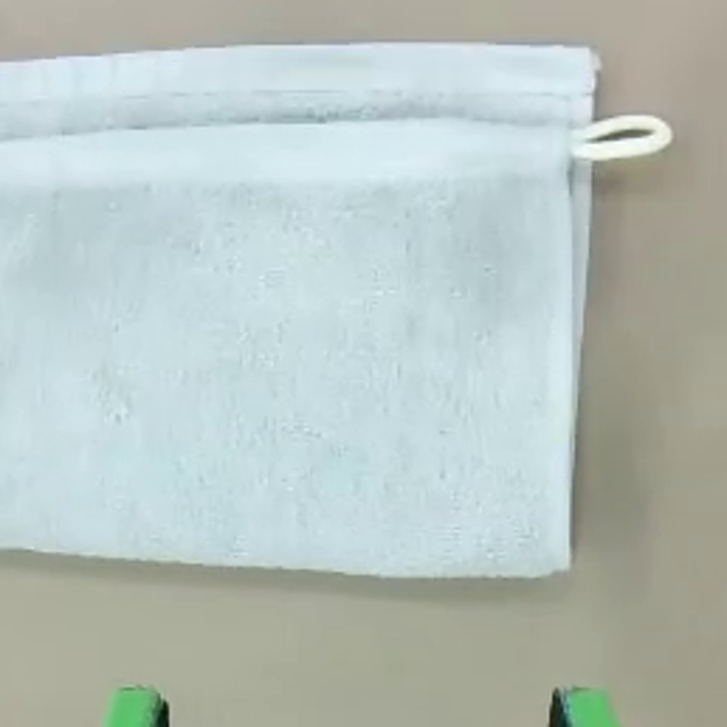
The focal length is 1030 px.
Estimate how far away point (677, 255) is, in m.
0.326
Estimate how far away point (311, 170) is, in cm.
34.3
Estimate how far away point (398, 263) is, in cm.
34.1
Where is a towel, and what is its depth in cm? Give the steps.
Position in the image: (173, 305)
Edges: (130, 557), (150, 56)
Size in the image = √((150 − 130)² + (557 − 56)²) = 501 px
True size ≈ 18.5 cm
Depth = focal length × true size / size in the image = 1030 × 18.5 / 501 = 38.0 cm
